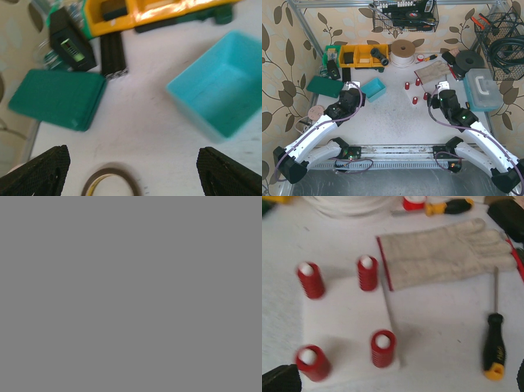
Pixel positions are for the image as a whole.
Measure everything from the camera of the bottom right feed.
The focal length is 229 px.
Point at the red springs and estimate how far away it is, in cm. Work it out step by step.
Pixel: (382, 349)
Opposite edges: (371, 348), (394, 348)
Apparent span = 394 − 371 = 23 px
True span ≈ 2.5 cm
Depth = focal length × true span / apparent span = 229 × 2.5 / 23 = 24.9 cm
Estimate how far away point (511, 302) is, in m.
0.386
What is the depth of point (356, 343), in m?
0.308
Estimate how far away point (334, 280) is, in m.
0.362
